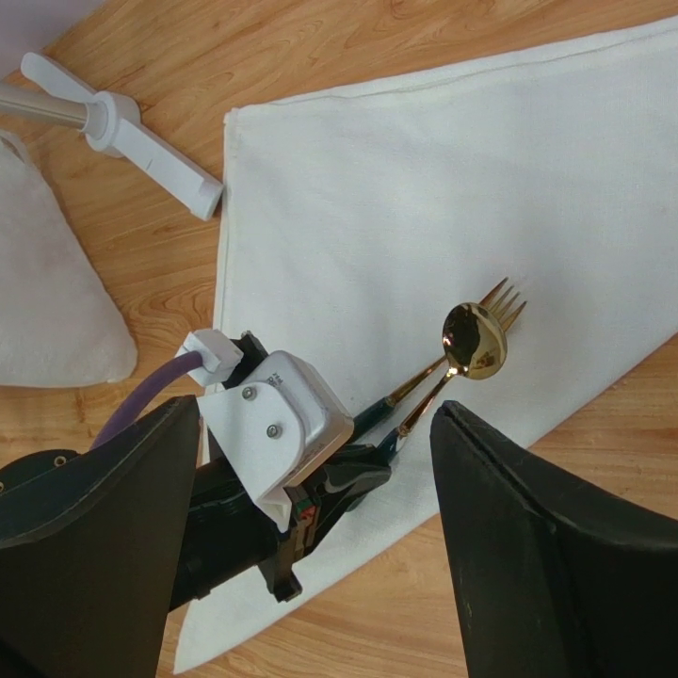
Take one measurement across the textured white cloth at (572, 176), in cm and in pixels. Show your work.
True span: about 19.2 cm
Opposite edges: (545, 46), (616, 379)
Span in the image = sqrt((616 - 545)^2 + (379 - 46)^2) = 340 px
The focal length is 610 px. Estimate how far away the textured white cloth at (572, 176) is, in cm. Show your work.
Distance from the camera = focal length * true span / span in the image = 610 * 19.2 / 340 = 34.4 cm
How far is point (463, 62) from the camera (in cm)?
37.5
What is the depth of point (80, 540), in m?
0.077
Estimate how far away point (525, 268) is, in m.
0.348
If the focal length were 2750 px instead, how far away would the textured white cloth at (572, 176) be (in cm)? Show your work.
Distance from the camera = focal length * true span / span in the image = 2750 * 19.2 / 340 = 155.3 cm
